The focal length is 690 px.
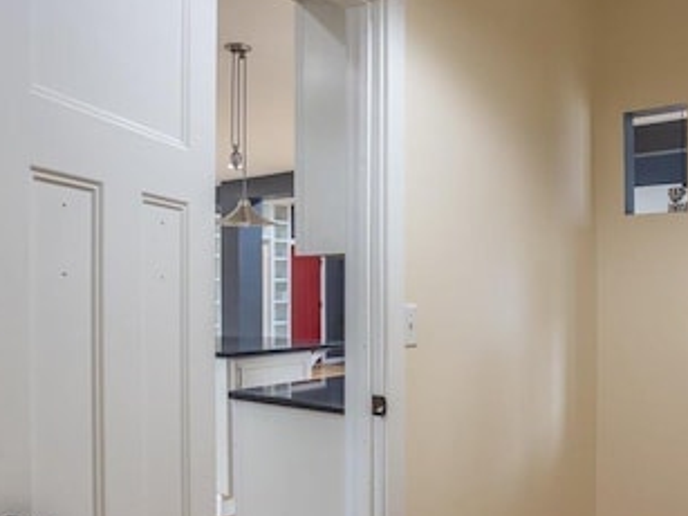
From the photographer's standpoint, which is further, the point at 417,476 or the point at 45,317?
the point at 417,476

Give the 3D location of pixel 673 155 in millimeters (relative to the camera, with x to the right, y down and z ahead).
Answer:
(1476, -454, 3004)

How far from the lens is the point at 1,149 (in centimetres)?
95

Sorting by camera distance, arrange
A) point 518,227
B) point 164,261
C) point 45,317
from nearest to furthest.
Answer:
point 45,317
point 164,261
point 518,227

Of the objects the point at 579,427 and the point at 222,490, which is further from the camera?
the point at 222,490

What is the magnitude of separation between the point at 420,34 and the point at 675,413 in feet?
6.29

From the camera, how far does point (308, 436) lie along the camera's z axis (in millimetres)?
2215

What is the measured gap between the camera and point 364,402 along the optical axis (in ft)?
6.39

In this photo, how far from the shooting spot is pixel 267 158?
7499mm

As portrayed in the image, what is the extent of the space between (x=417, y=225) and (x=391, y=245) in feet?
0.53

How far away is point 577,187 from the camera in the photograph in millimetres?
2958

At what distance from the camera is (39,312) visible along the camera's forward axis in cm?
102

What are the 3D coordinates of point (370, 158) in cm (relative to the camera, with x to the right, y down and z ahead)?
(8, -27, 196)

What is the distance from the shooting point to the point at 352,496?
6.38ft

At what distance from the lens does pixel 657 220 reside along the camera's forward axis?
2906 mm

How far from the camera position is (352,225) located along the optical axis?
6.55 ft

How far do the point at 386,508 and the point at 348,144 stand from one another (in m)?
1.04

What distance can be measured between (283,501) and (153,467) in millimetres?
1159

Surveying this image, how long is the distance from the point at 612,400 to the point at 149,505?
2.38 metres

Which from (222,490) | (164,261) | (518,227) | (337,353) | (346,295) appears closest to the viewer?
(164,261)

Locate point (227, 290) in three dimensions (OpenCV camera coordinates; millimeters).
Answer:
(-1262, 381, 7889)

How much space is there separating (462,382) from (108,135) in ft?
4.77

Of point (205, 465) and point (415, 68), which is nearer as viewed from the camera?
point (205, 465)
